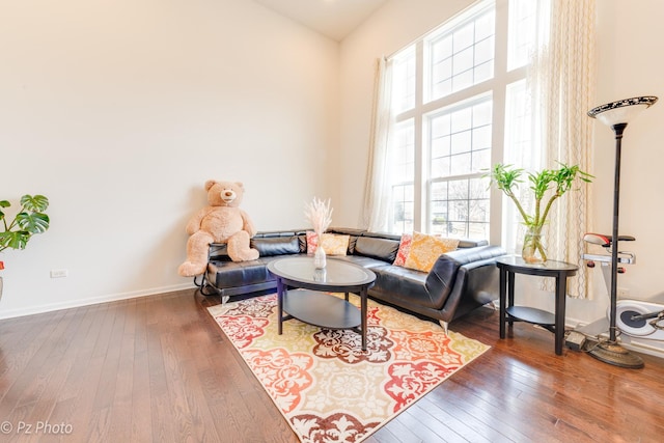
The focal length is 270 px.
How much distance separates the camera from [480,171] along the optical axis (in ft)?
10.4

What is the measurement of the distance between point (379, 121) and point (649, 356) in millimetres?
3662

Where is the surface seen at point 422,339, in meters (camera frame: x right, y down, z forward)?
(0.77, 1.00, 2.25)

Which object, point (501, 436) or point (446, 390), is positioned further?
point (446, 390)

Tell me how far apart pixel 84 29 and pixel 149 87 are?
30.3 inches

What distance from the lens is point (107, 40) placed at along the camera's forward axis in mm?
3131

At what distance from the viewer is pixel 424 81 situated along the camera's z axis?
364 cm

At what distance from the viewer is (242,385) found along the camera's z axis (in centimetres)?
169

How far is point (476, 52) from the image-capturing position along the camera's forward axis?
316cm

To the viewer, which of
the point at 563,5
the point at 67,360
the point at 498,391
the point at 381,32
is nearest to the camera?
the point at 498,391

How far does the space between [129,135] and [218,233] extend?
1585 mm

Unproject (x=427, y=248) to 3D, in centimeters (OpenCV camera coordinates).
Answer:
(108, 30, 300)

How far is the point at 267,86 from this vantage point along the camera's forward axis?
4.24m

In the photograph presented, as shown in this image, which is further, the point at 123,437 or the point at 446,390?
the point at 446,390

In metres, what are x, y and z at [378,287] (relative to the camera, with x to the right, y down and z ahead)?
(0.50, 0.72, 2.88)

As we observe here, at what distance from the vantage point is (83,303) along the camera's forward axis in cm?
305

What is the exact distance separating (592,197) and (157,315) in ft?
13.9

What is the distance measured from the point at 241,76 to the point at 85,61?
1771mm

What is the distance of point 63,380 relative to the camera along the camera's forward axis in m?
1.74

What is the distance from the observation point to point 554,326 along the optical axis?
2088mm

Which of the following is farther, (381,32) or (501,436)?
(381,32)

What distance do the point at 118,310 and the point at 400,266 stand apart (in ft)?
10.5

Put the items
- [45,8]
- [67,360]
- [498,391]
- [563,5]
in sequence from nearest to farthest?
[498,391] < [67,360] < [563,5] < [45,8]
